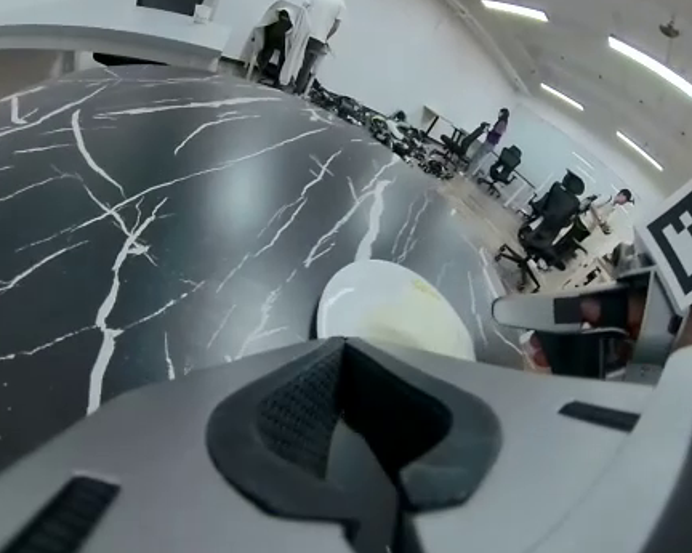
viewer distance to the surface at (481,228) (inches) = 106.9
camera depth of the surface at (559,215) (inches) = 67.4
depth reading for the surface at (265,156) (inches) = 10.6
proximity winner the surface at (555,167) vs the surface at (127,199) = surface at (127,199)
the surface at (152,238) depth (inches) = 5.7
